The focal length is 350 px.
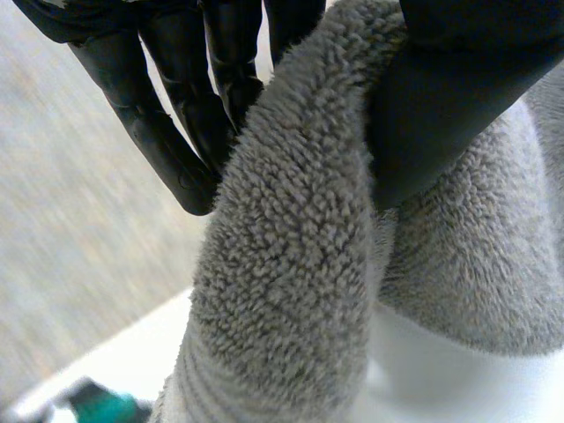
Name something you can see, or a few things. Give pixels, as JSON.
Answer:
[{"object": "towel", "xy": [283, 282]}]

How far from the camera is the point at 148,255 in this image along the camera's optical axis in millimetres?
593

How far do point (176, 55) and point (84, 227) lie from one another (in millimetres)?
521

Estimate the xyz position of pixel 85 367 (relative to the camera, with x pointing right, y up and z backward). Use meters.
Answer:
(-0.317, -0.245, -0.549)

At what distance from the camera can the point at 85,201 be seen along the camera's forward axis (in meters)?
0.539

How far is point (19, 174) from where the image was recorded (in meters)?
0.500

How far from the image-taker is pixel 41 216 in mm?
524

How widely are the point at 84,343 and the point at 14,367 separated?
0.105 meters

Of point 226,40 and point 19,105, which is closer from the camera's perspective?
point 226,40

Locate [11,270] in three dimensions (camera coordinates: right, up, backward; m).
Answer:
(-0.418, -0.087, -0.527)

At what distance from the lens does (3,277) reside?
1.722ft

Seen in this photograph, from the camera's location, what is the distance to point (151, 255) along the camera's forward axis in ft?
1.952

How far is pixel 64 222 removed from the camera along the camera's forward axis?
0.537 meters

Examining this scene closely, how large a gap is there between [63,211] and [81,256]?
0.079 m

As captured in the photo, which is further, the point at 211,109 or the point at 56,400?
the point at 56,400

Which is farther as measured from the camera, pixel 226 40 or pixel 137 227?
pixel 137 227

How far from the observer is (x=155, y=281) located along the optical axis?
1.997ft

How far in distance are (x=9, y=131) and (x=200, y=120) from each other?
51.3 cm
